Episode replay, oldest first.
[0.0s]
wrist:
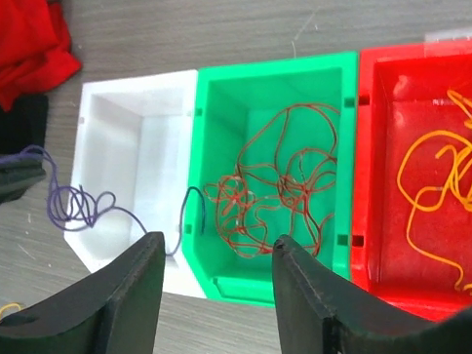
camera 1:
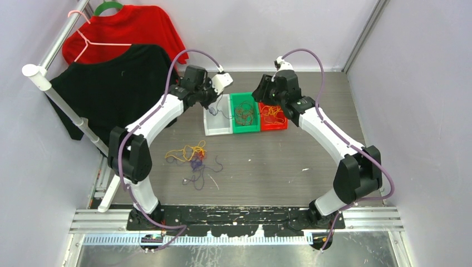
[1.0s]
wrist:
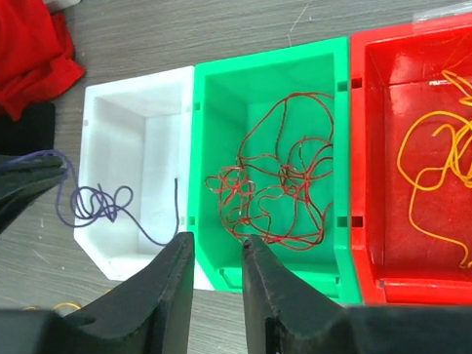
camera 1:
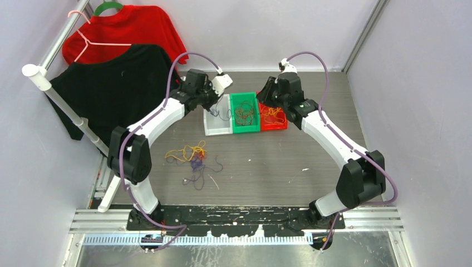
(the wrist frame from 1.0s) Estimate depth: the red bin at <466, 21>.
25.0 centimetres
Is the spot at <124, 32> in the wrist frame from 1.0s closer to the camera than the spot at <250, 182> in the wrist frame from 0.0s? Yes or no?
no
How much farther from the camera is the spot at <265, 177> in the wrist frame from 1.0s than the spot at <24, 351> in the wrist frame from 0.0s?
33.1 centimetres
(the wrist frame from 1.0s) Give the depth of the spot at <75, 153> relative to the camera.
49.8 centimetres
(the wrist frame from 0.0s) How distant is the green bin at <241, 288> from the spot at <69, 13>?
40.5 centimetres
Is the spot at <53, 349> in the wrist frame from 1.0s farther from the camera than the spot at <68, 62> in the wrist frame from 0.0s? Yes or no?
no
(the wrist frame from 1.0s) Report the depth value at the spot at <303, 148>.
36.4 centimetres
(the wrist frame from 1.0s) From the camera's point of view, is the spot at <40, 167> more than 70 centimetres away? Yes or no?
no
